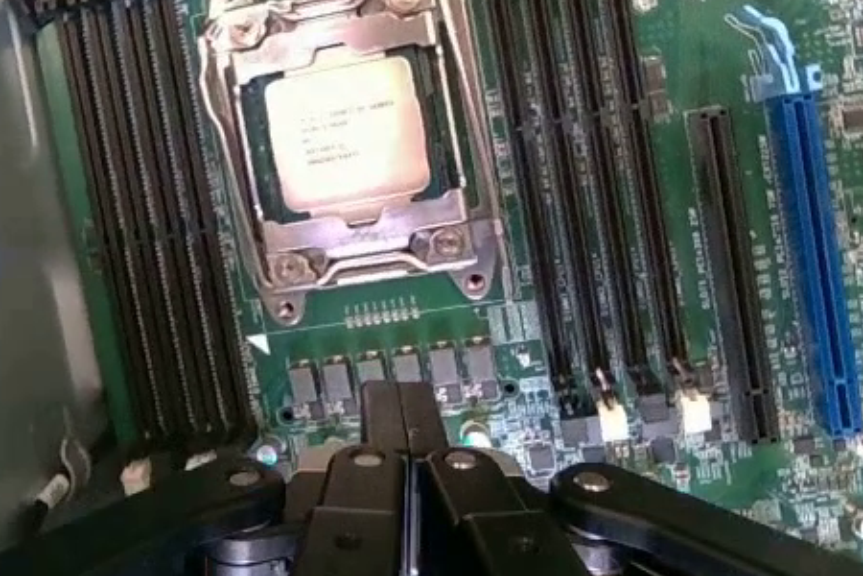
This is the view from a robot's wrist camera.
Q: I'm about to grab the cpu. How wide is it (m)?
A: 0.042 metres
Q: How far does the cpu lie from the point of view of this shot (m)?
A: 0.211 metres
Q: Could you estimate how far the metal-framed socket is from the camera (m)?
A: 0.216 metres
